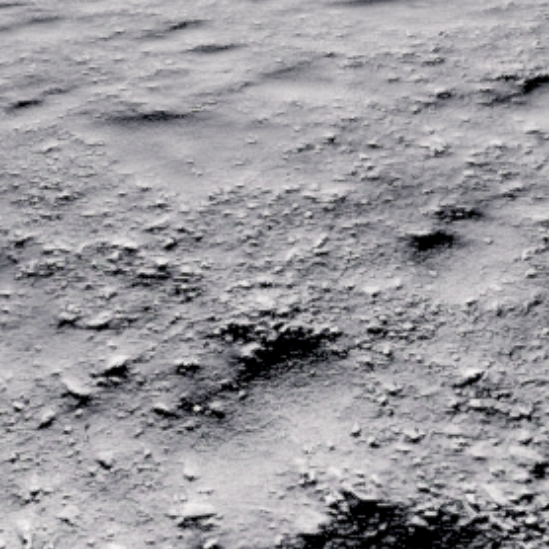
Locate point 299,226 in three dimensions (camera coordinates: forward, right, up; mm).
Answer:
(4358, 139, 337)

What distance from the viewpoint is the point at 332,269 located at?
4.00m

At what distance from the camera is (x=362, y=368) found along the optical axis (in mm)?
3381

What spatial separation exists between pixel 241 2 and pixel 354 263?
5854 mm

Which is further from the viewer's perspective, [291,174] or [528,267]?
[291,174]

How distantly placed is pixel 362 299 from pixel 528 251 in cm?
110

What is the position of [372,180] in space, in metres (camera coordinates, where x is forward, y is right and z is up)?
(4.80, 0.68, 0.70)

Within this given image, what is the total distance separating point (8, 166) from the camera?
497 centimetres

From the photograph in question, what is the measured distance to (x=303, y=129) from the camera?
5.45m

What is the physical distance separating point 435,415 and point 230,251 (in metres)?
1.61

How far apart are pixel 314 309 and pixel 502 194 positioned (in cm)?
176

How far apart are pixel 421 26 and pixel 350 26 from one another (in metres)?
0.78

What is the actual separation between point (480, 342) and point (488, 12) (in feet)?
18.3

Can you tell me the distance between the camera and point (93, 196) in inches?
182

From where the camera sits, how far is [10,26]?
808 centimetres

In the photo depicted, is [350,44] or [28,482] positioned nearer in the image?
[28,482]

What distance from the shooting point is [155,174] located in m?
4.87

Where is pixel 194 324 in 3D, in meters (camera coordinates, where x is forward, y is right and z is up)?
(3.60, -0.47, -0.28)

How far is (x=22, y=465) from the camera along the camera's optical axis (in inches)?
112

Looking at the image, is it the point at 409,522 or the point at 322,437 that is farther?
the point at 322,437

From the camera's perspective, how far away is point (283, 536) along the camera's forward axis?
267 cm

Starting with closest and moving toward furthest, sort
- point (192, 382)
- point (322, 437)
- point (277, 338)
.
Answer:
point (322, 437)
point (192, 382)
point (277, 338)

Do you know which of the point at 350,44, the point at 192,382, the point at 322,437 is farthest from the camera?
the point at 350,44
